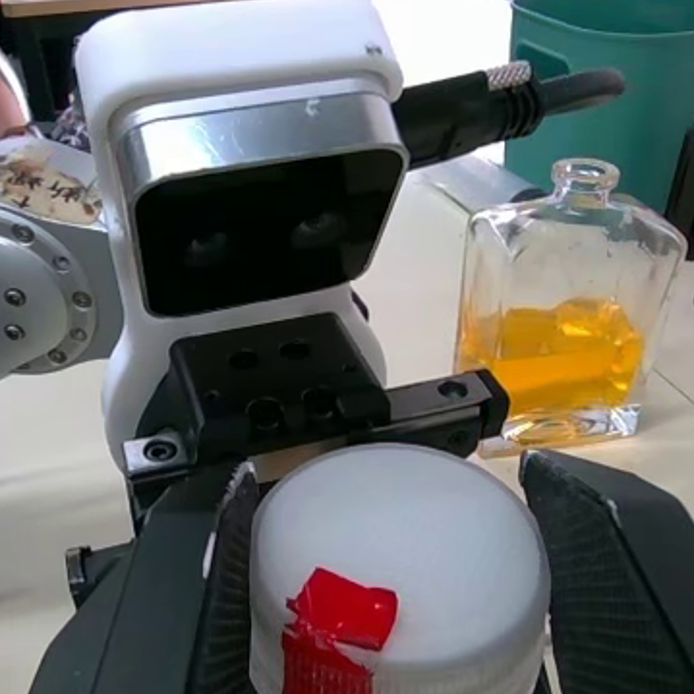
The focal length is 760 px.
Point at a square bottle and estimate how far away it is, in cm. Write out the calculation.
Location: (565, 306)
Edge pixels: (465, 274), (658, 331)
Apparent span = √((658 − 465)² + (331 − 274)²) = 201 px
Actual span ≈ 9.8 cm
Depth = focal length × actual span ÷ apparent span = 760 × 9.8 ÷ 201 = 37.1 cm
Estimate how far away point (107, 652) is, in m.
0.063
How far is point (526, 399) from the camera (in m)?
0.383
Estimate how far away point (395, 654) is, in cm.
7.5
